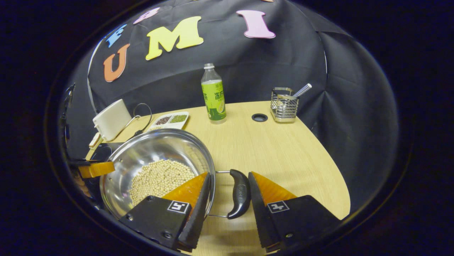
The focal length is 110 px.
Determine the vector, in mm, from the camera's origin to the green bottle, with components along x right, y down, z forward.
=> -45, -157, 290
